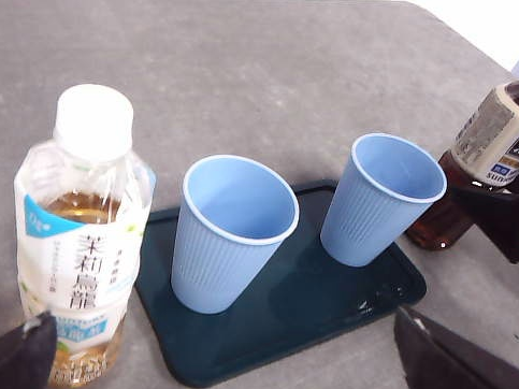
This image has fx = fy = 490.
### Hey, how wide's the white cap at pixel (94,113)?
3.0 cm

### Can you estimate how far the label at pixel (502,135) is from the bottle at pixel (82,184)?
36.9 cm

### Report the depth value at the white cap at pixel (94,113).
19.9 cm

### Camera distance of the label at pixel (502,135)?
42.2 cm

